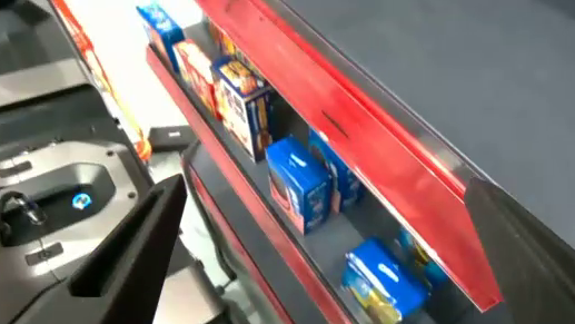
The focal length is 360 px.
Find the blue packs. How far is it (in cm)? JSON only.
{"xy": [303, 189], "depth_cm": 50.0}
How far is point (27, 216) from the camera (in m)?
0.328
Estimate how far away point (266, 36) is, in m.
0.251
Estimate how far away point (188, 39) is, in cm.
74.6
